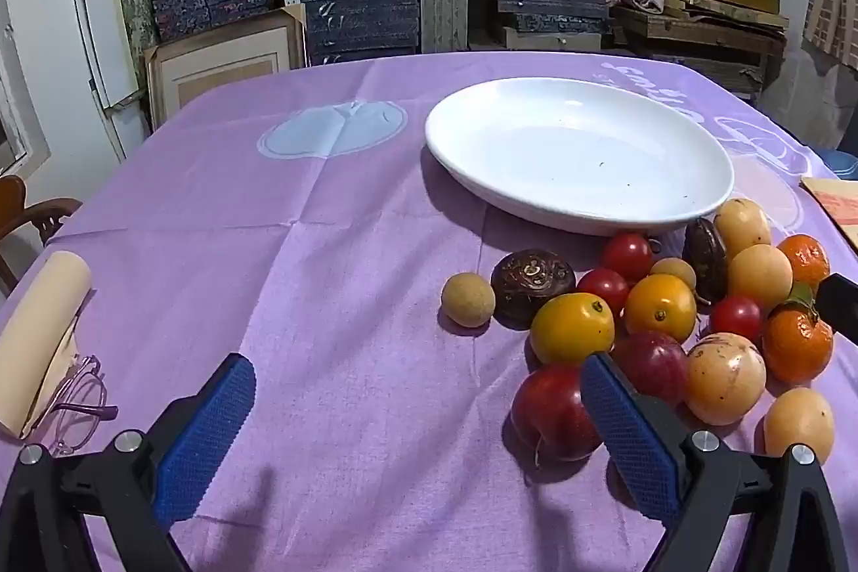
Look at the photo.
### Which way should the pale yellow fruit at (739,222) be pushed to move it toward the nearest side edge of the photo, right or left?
Right

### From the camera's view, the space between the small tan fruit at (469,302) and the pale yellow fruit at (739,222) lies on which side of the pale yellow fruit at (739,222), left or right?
Left

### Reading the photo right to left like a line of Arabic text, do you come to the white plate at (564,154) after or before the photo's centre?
Before

